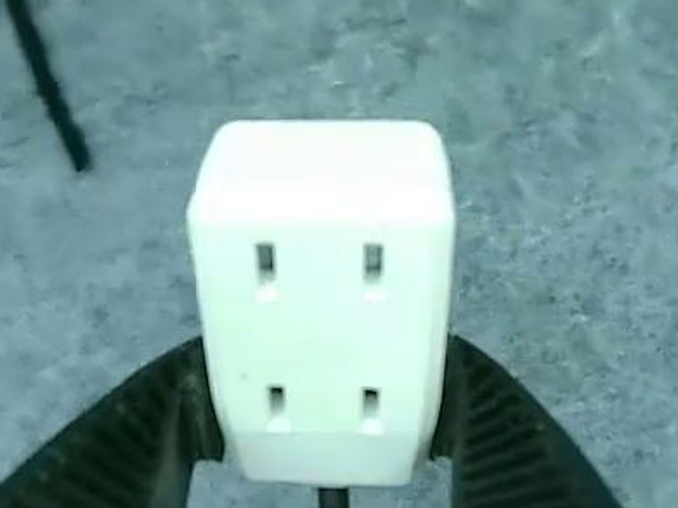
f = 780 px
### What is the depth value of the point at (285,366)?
10.6 cm

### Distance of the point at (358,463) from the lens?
11.4 cm

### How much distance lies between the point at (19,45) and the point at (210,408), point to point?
10.7 cm

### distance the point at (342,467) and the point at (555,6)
10.6 cm

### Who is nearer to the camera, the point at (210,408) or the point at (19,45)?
The point at (210,408)

